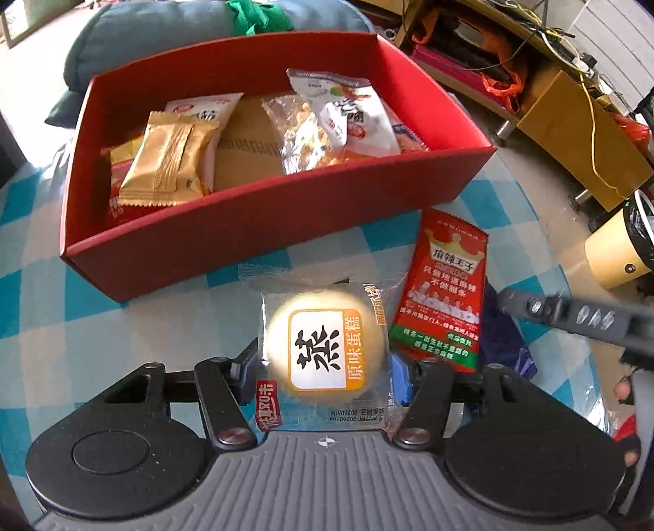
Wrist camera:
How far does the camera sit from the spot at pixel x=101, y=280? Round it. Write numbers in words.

Thirteen centimetres.

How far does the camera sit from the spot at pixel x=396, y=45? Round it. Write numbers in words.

Sixty-six centimetres.

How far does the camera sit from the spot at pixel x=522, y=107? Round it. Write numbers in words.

Sixty-six centimetres.

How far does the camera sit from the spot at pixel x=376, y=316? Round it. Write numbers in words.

Thirteen centimetres.

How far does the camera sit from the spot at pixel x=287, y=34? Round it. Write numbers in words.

Twenty-one centimetres.

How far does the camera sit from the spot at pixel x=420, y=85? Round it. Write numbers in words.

Twenty-three centimetres.

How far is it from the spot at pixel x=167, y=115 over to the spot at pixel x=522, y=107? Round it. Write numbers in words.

Ninety-three centimetres.

